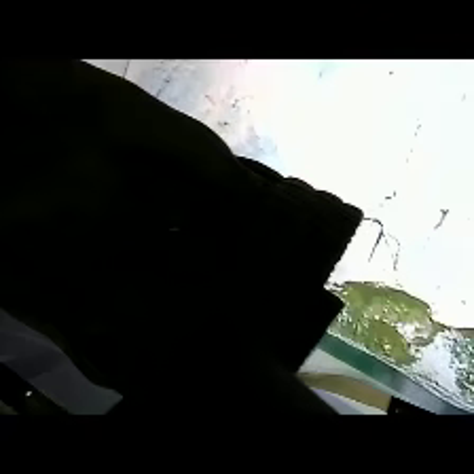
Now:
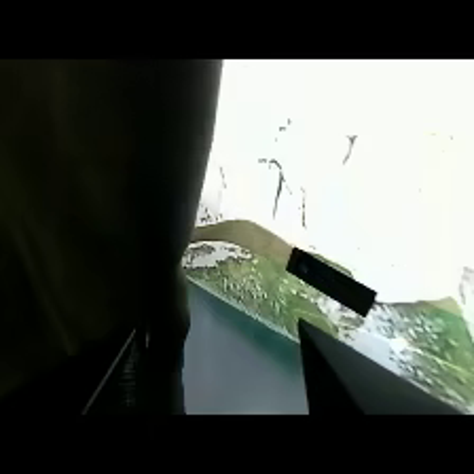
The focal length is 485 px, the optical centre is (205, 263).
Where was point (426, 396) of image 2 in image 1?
on the gripper
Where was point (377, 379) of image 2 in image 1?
on the gripper
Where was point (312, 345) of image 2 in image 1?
on the gripper
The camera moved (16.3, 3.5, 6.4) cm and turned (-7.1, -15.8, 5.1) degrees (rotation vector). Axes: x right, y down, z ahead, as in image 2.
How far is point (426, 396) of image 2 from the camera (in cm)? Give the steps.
Same point in image 1: it moves with the camera, so can't triangulate
Estimated depth: about 12.8 cm
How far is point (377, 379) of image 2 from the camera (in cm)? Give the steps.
Same point in image 1: it moves with the camera, so can't triangulate
Estimated depth: about 13.7 cm
